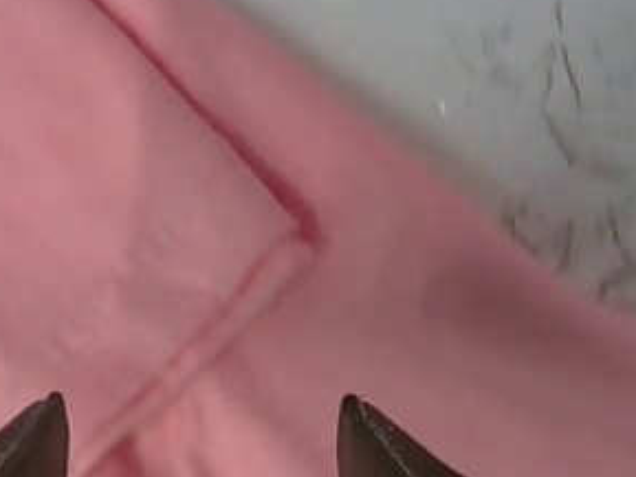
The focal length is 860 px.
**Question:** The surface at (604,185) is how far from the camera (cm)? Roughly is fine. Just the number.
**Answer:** 16

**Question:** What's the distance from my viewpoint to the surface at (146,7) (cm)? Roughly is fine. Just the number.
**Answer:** 18

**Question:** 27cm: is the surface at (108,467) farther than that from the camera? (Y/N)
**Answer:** N

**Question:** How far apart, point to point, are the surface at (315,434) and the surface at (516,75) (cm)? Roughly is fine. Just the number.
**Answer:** 8

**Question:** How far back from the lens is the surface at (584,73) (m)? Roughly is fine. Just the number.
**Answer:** 0.15

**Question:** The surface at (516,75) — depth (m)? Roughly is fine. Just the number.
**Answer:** 0.16

